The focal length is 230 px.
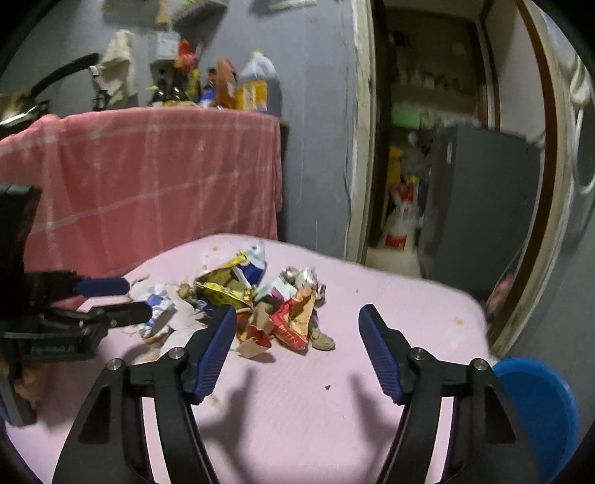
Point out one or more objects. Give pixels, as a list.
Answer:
- blue bin (536, 406)

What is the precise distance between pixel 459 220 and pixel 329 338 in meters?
0.954

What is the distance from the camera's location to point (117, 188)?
249 millimetres

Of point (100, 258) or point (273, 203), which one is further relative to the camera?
point (273, 203)

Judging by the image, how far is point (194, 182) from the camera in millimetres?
387

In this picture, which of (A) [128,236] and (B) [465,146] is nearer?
(A) [128,236]

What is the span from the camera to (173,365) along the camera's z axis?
64 mm

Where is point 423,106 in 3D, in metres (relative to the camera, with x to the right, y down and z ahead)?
(1.015, -1.118, 1.340)

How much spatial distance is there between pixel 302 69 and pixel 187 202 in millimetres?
537

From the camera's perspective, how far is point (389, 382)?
0.225 feet

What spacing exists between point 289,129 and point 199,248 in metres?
0.497

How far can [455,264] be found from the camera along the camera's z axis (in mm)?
892

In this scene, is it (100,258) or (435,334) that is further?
(100,258)

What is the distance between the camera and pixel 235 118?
426mm

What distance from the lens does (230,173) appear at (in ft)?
1.520

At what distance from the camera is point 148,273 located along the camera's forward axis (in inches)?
10.44

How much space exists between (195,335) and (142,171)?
31.5 centimetres

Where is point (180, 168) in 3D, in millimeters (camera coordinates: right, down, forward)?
(-201, -140, 348)
